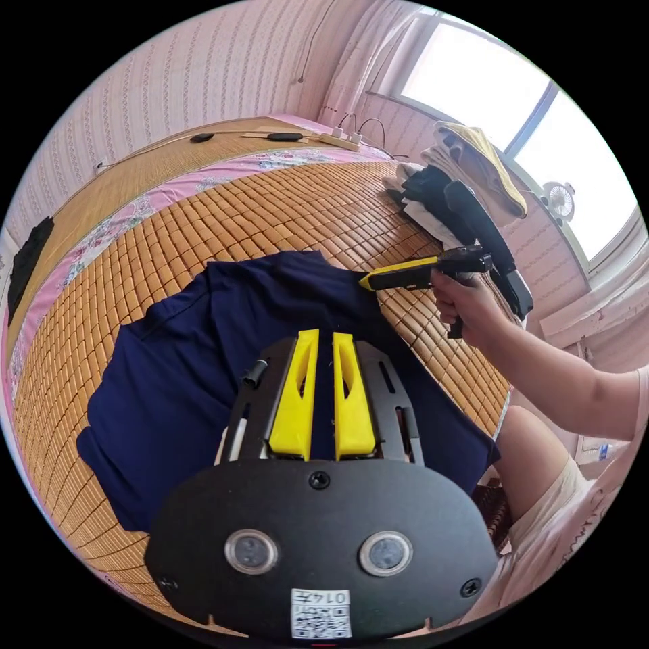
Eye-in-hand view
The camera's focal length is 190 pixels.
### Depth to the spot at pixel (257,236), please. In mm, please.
334

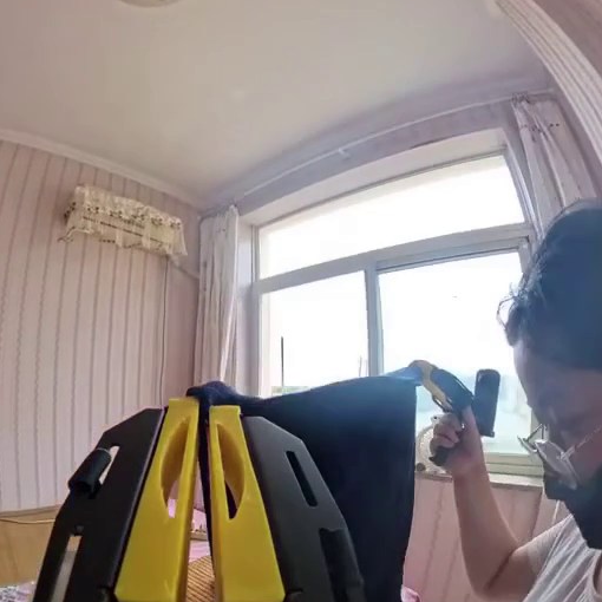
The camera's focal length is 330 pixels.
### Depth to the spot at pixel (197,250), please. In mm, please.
3018

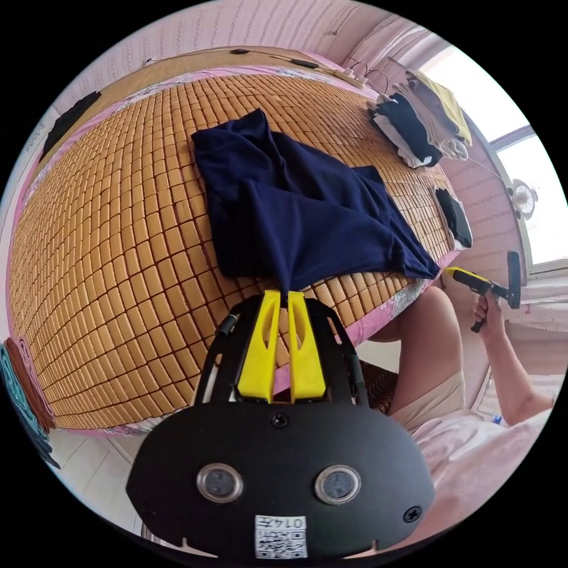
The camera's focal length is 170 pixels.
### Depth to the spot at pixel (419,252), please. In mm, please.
360

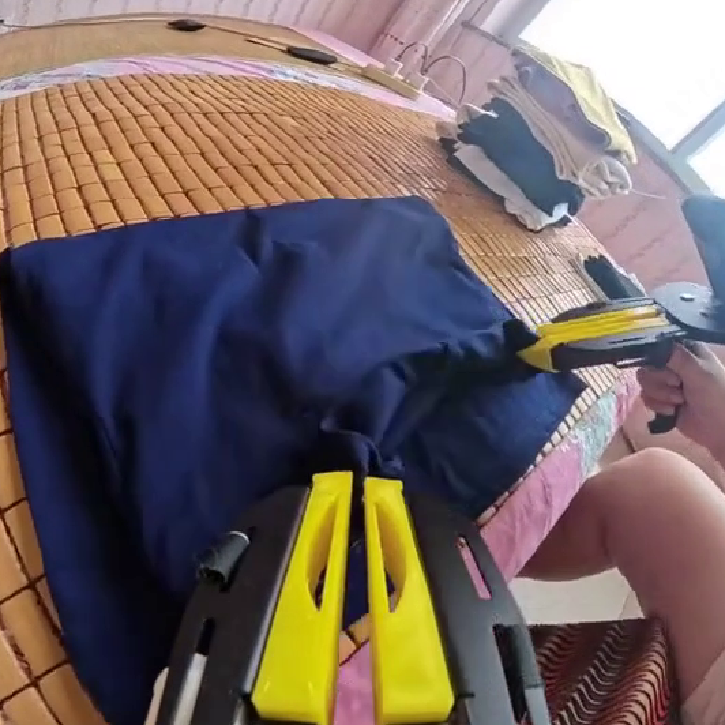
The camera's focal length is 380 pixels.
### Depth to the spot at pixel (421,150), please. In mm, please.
863

